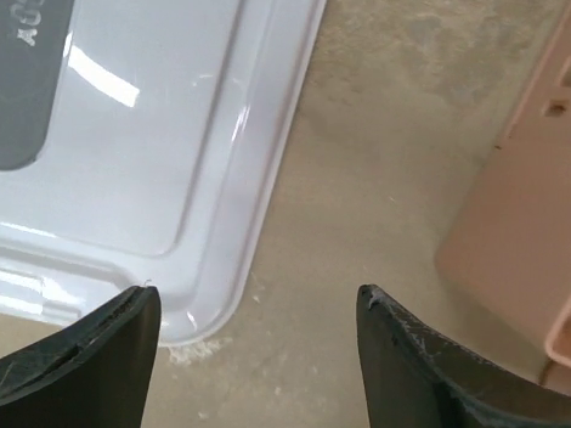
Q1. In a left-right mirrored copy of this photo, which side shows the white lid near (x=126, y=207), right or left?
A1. right

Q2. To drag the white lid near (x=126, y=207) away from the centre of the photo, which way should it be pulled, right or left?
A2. left

